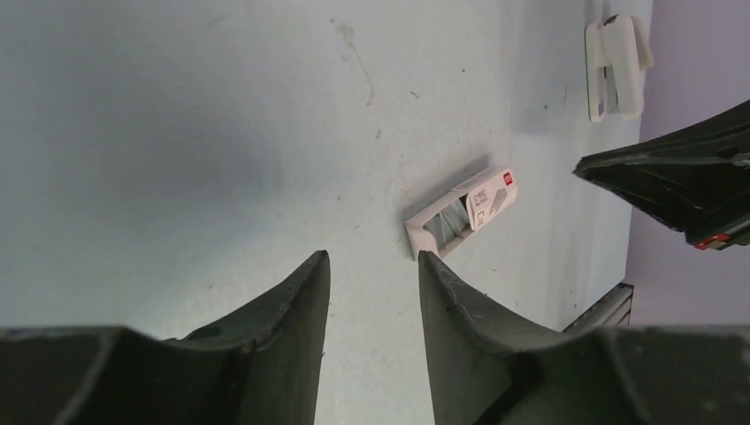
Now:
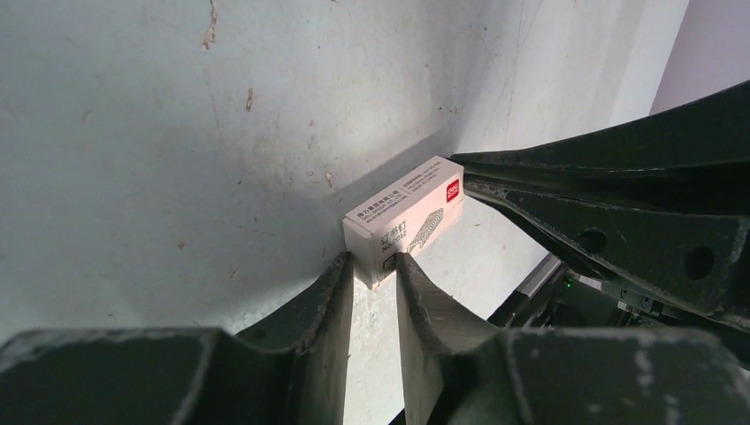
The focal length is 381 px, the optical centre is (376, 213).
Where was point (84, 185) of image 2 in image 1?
[315, 150]
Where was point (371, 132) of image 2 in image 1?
[429, 171]
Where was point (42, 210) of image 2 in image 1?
[301, 155]
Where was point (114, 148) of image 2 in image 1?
[329, 137]
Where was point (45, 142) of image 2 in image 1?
[310, 127]
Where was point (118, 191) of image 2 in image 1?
[325, 158]
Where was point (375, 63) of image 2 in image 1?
[433, 133]
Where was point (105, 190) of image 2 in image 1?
[321, 155]
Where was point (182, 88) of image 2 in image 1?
[356, 120]
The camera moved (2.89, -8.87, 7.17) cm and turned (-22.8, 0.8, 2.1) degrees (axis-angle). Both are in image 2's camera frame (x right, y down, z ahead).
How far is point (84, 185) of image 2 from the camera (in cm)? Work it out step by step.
In image 1: (315, 150)
Lens distortion: small
With the camera's turn undone = (315, 150) rotated by (22.8, -0.8, -2.1) degrees = (293, -24)
Shift in x = 293 - 84 = 209 px
Pixels from centre = 293 - 376 = -83 px
Depth = (focal length * move right - pixels from centre * move ahead) / shift = (381 * 2.89 - (-83) * 7.17) / 209 = (1101.09 - (-595.11)) / 209 = 1696.2 / 209 = 8.1 cm
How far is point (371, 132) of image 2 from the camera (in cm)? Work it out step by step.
In image 1: (429, 171)
Lens distortion: small
With the camera's turn undone = (429, 171) rotated by (22.8, -0.8, -2.1) degrees = (426, -1)
Shift in y = -1 - 132 = -133 px
Pixels from centre = -1 - 213 = -214 px
Depth = (focal length * move down - pixels from centre * move ahead) / shift = (381 * (-8.87) - (-214) * 7.17) / (-133) = (-3379.47 - (-1534.38)) / (-133) = -1845.09 / (-133) = 13.9 cm
